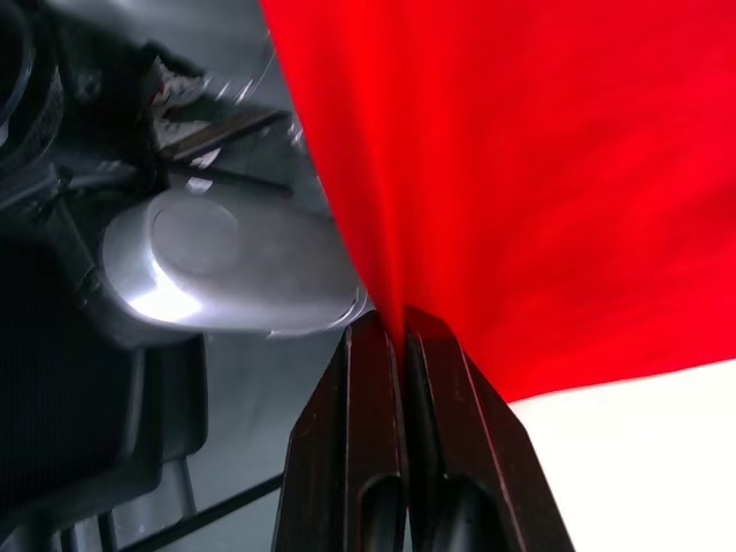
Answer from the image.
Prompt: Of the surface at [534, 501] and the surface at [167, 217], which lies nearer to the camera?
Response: surface at [534, 501]

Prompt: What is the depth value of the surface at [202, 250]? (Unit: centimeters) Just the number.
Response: 26.3

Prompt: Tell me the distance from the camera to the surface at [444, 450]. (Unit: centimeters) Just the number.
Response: 6.1

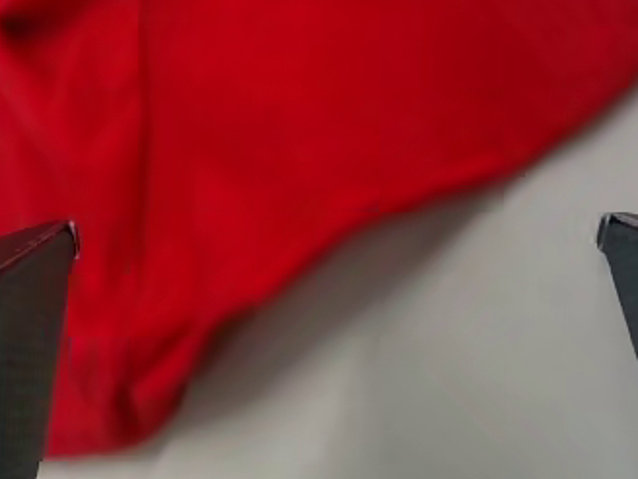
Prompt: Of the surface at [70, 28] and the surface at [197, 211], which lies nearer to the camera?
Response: surface at [197, 211]

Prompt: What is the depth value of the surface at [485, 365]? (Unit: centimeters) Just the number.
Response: 10.8

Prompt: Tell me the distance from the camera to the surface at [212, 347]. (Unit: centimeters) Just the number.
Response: 14.4

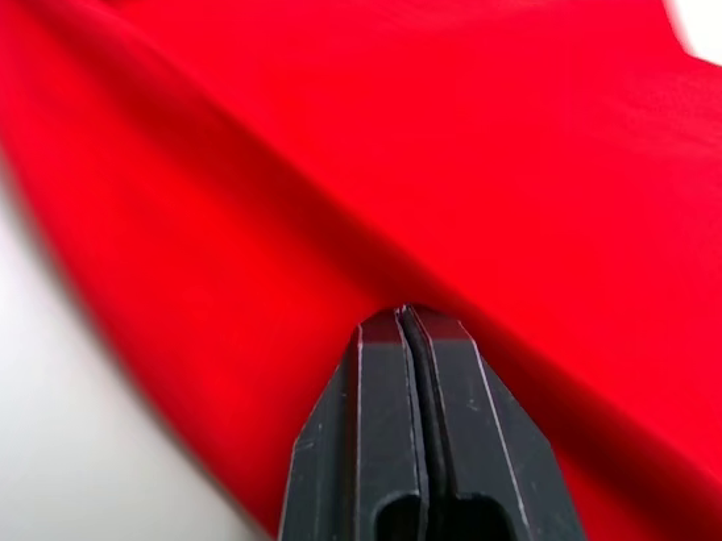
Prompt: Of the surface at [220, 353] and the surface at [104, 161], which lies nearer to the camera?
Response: surface at [220, 353]

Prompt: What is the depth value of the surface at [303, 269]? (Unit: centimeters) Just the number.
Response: 10.5

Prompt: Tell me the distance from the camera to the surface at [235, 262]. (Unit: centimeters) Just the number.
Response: 10.7

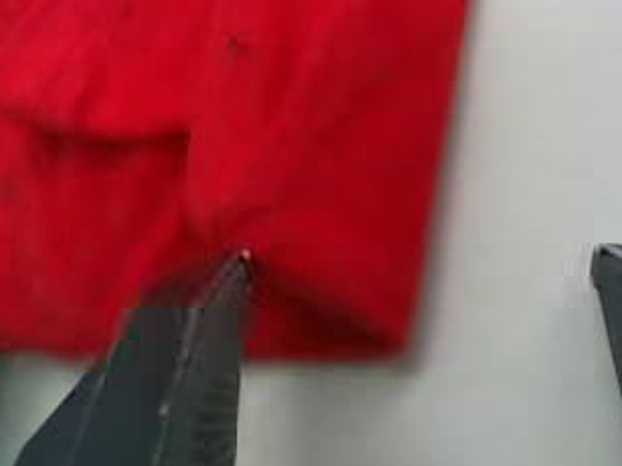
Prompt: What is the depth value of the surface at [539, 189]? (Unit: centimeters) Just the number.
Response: 10.7

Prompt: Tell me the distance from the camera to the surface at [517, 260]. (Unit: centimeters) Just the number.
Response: 10.5

